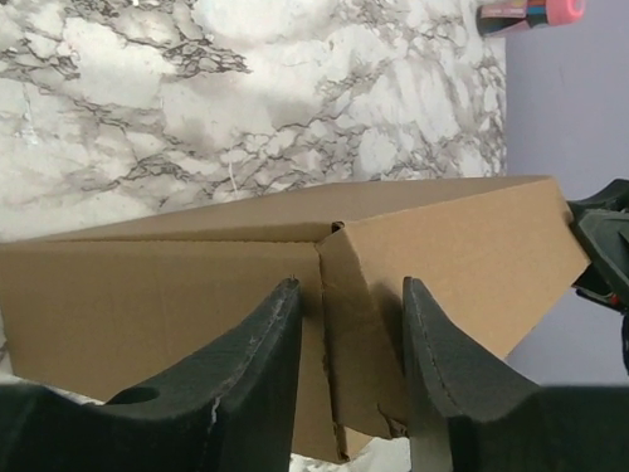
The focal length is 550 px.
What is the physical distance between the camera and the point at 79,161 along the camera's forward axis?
28.6 cm

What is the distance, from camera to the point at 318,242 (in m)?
0.150

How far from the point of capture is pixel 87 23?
0.936 ft

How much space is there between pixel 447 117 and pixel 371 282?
533 millimetres

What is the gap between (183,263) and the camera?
181mm

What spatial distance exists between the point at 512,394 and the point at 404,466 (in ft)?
1.785

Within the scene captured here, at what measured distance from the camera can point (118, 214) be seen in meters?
0.303

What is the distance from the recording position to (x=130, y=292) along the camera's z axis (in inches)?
7.93

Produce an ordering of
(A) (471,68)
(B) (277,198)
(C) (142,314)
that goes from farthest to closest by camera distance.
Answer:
1. (A) (471,68)
2. (B) (277,198)
3. (C) (142,314)

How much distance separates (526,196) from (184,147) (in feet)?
0.657

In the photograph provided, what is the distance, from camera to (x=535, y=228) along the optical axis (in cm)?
26.6

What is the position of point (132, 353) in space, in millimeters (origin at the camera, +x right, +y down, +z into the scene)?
(-65, 42, 207)

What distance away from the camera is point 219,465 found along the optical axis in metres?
0.064

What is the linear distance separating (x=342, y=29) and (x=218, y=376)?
429 mm

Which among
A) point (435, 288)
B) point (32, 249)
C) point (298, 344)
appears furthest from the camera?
point (32, 249)

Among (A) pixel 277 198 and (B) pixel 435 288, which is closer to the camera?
(B) pixel 435 288

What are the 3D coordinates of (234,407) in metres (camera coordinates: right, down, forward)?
(-0.010, 0.021, 0.070)

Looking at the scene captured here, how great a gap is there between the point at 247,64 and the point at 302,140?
2.94 inches

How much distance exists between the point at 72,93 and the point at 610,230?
1.032 feet

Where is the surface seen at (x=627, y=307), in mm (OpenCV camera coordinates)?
(218, 50, 358)

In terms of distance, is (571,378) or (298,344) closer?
(298,344)

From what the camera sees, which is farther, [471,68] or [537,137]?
[537,137]

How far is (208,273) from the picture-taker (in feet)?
0.574
